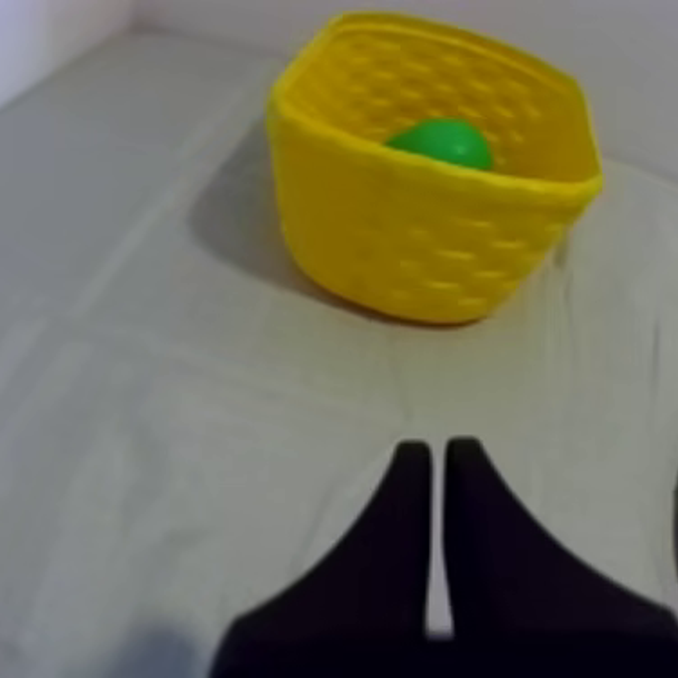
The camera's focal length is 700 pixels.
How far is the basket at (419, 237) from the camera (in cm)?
38.6
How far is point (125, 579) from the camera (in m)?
0.267
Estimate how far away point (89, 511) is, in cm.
28.6
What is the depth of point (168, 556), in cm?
28.1
